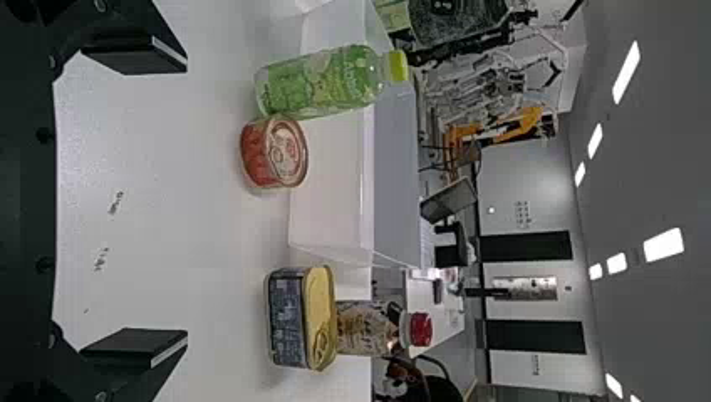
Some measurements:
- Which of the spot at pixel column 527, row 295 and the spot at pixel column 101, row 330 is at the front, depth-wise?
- the spot at pixel column 101, row 330
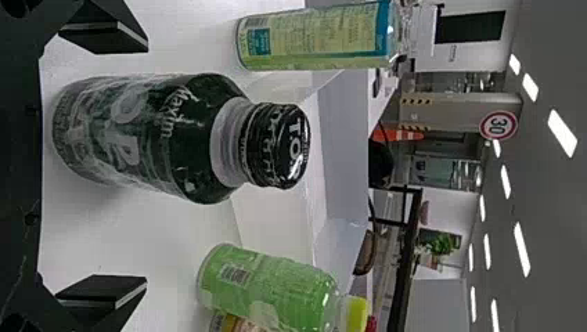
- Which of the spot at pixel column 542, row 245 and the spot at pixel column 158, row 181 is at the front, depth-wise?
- the spot at pixel column 158, row 181
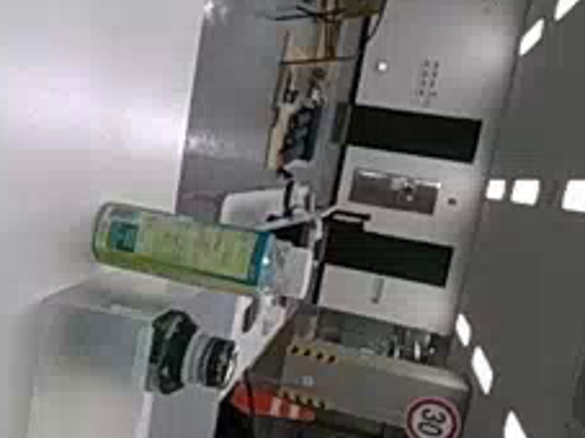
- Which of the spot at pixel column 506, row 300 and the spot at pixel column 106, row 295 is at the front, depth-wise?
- the spot at pixel column 106, row 295
